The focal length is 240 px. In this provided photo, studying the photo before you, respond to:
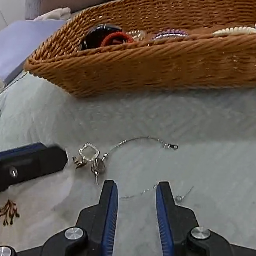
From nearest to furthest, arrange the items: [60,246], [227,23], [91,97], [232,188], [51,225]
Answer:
[60,246]
[232,188]
[51,225]
[91,97]
[227,23]

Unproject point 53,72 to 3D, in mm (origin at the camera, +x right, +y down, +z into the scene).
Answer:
(-72, -53, 218)

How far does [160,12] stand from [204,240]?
0.31m

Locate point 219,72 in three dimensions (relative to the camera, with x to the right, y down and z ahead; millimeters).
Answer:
(78, -48, 190)

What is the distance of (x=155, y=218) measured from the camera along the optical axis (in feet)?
0.46

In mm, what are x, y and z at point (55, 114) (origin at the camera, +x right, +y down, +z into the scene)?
(-83, -15, 261)

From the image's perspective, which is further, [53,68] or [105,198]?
[53,68]

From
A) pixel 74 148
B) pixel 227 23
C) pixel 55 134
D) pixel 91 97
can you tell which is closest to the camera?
pixel 74 148

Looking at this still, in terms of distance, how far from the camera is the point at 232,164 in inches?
5.88

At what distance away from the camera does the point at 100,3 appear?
658mm

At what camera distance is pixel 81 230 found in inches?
3.12

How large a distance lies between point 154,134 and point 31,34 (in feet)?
1.49

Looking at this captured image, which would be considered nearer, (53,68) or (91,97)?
(53,68)

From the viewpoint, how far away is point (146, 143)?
188 mm

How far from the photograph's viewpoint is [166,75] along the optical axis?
0.687ft

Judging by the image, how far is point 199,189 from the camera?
144 mm

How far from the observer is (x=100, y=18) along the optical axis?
0.34 meters

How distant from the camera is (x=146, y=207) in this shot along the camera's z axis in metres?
0.15

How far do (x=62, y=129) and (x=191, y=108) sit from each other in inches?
5.04

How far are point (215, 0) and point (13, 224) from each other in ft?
1.14

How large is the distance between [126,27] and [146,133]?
210 millimetres

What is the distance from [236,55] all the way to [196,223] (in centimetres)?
13.4
